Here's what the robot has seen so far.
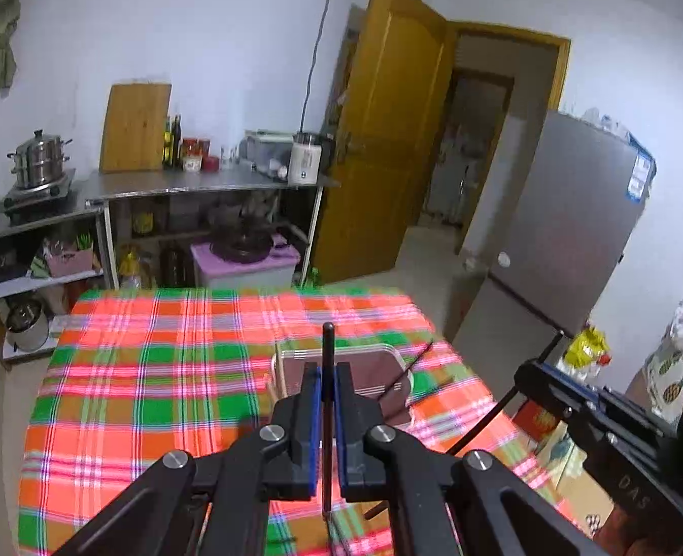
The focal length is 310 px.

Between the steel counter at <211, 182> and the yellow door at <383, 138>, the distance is 103.7 centimetres.
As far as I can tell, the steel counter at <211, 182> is 122.0 centimetres from the camera.
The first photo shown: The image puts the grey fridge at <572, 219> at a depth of 92.8 centimetres.
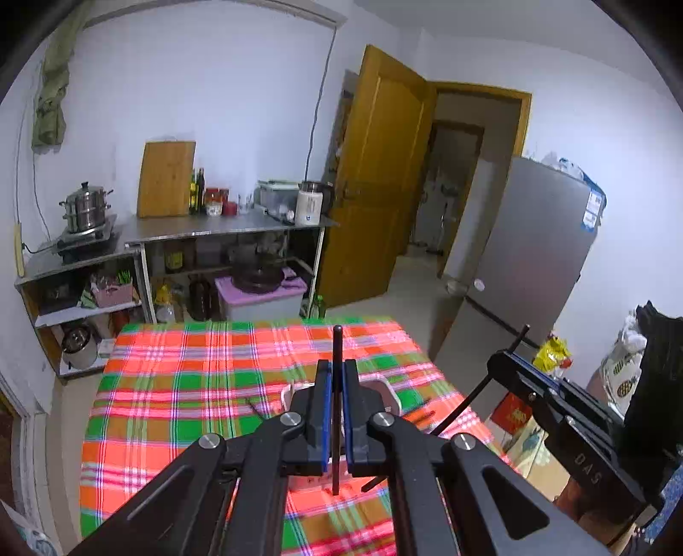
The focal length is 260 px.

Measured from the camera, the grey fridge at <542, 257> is 89.0 centimetres away.
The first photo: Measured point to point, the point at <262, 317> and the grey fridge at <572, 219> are 112.2 centimetres apart.
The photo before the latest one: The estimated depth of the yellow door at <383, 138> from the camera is 171.7 centimetres.
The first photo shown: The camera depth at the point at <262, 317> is 58.2 centimetres.
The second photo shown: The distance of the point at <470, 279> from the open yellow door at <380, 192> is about 176.0 centimetres.
